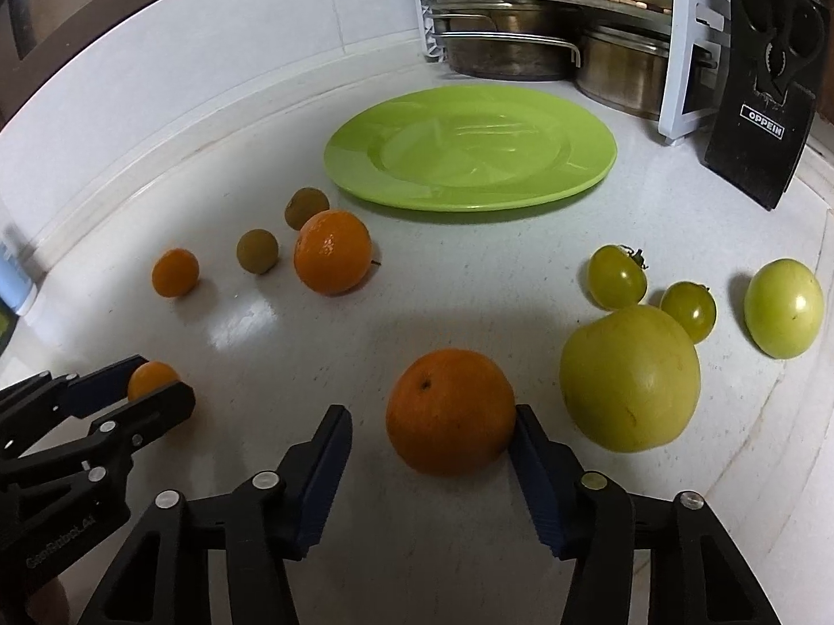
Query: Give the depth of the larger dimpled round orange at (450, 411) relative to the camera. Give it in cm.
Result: roughly 9.7 cm
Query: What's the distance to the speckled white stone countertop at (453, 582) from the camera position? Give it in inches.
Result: roughly 3.7 in
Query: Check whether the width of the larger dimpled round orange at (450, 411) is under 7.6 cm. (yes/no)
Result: yes
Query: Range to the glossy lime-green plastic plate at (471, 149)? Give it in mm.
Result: roughly 245 mm
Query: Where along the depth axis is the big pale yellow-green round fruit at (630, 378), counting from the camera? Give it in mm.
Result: roughly 88 mm
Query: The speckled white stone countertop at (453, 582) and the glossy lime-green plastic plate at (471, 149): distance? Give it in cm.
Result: roughly 26.4 cm
